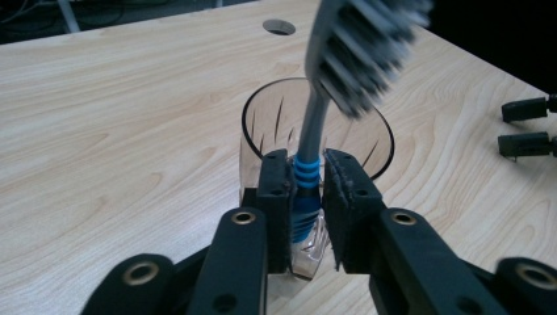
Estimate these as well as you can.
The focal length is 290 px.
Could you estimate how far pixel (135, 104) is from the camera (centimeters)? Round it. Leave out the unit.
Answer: 27
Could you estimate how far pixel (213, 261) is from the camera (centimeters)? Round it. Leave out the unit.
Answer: 6
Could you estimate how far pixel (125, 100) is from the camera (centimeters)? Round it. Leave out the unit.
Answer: 27
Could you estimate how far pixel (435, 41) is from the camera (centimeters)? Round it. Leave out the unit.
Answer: 47
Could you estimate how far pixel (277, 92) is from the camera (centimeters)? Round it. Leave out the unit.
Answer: 16
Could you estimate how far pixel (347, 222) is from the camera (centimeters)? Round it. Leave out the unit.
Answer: 8
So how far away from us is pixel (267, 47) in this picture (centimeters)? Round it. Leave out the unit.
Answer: 37
